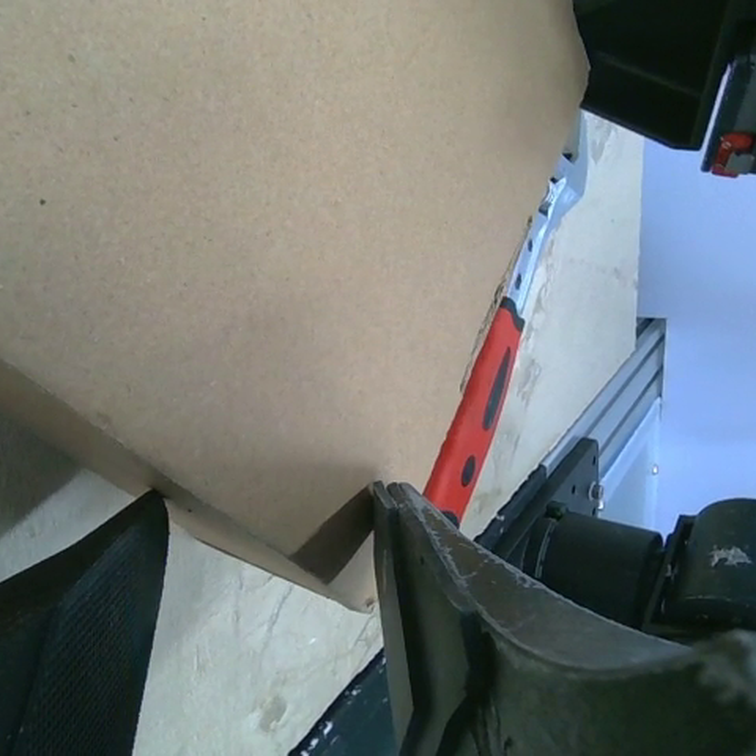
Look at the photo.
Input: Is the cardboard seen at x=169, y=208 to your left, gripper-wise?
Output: Yes.
